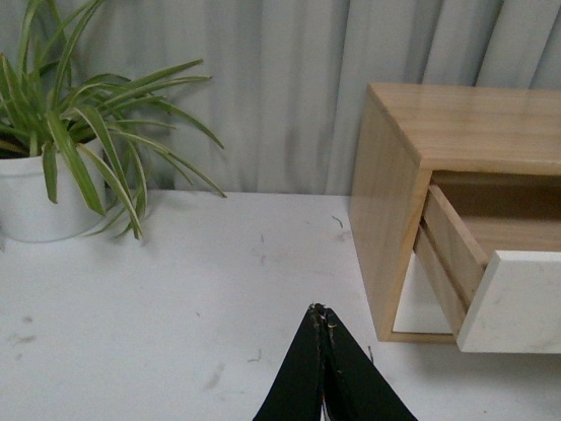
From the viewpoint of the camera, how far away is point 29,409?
336mm

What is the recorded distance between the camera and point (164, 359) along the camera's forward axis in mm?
388

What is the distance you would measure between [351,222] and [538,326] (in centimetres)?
37.5

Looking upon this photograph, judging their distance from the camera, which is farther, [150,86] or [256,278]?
[150,86]

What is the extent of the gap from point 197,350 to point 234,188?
347 millimetres

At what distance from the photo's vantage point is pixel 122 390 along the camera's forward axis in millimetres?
357

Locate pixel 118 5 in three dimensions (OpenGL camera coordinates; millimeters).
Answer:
(-217, 274, -544)

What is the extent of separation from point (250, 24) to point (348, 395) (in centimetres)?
56.8

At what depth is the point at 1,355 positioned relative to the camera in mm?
382

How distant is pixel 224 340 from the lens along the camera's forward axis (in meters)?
0.41

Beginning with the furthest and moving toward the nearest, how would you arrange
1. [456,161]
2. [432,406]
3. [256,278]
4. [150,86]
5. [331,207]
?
1. [331,207]
2. [150,86]
3. [256,278]
4. [432,406]
5. [456,161]

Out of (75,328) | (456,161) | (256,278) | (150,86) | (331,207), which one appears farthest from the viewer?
(331,207)

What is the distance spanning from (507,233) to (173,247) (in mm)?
397

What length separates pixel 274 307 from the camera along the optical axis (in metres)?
0.46

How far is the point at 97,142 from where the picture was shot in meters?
0.51

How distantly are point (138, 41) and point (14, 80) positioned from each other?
0.18 metres

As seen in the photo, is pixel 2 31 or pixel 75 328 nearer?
pixel 75 328

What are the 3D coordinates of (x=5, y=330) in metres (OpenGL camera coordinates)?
(-0.284, -0.124, -0.409)

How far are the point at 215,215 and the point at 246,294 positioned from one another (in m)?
0.18

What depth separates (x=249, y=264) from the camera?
1.723ft

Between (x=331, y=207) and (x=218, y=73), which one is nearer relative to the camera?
(x=218, y=73)

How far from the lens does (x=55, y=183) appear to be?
377mm

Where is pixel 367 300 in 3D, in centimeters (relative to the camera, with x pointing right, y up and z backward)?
(10.3, -10.7, -47.7)
